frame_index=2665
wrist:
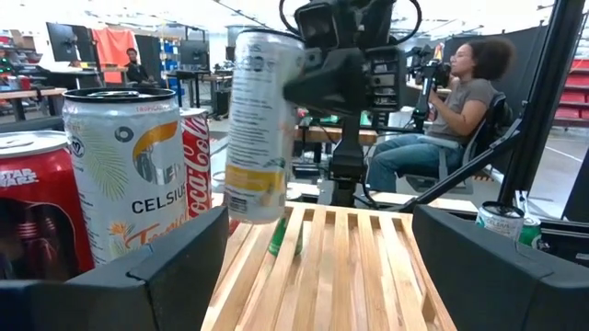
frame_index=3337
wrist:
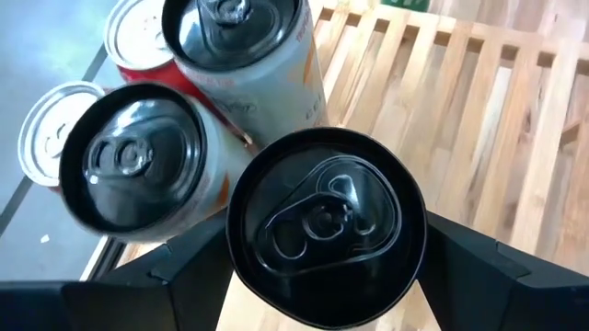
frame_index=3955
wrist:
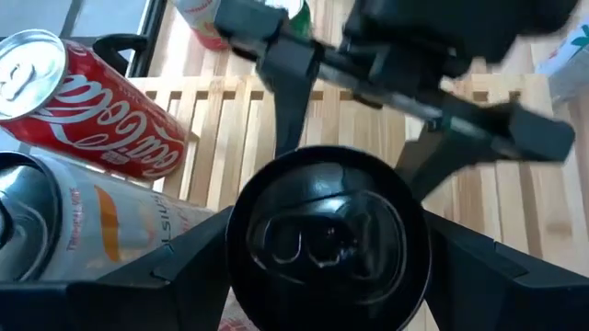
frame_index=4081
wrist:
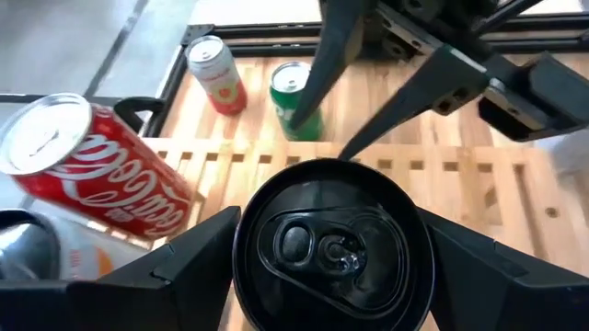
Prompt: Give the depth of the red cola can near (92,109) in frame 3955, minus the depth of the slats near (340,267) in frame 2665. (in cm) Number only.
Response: -11.5

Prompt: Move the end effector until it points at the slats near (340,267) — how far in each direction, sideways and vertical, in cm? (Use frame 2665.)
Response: right by 3.1, down by 12.7

